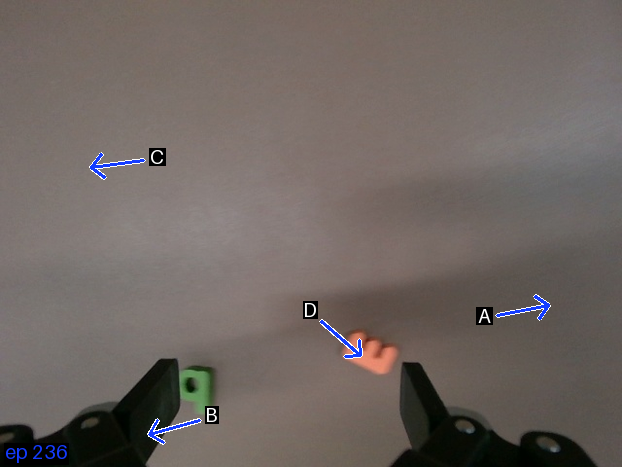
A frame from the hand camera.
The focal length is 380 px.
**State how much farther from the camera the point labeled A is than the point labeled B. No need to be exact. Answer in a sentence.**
The point labeled A sits 13 centimetres further back.

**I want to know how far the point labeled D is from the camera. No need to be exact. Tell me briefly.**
Maybe 26 centimetres.

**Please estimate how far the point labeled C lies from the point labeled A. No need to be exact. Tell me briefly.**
Straight line: 34 centimetres.

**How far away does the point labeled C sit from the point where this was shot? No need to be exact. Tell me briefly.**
Looks like 28 centimetres.

